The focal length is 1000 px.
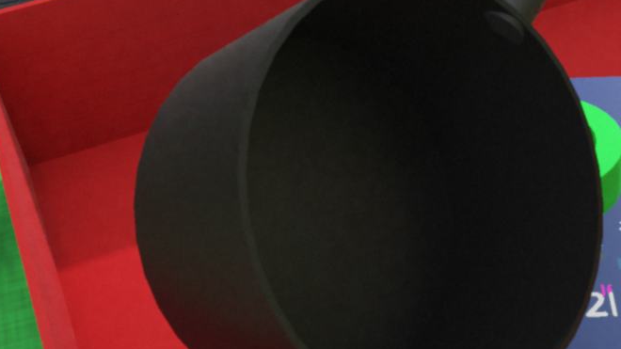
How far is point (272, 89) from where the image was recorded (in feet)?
1.45

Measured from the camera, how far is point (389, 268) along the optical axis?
462 millimetres

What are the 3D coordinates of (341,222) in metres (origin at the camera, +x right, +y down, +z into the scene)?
(0.014, 0.022, 0.452)

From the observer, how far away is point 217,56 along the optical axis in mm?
397

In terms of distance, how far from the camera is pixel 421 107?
48.0cm

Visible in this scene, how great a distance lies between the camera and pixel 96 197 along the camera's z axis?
2.133ft

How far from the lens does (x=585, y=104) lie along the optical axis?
0.54m

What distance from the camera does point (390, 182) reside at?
0.47 metres

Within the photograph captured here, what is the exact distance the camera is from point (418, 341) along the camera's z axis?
1.516 feet

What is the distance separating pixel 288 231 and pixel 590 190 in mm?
129

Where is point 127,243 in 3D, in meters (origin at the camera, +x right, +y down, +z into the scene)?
(-0.112, 0.042, 0.618)

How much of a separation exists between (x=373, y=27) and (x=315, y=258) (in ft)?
0.34
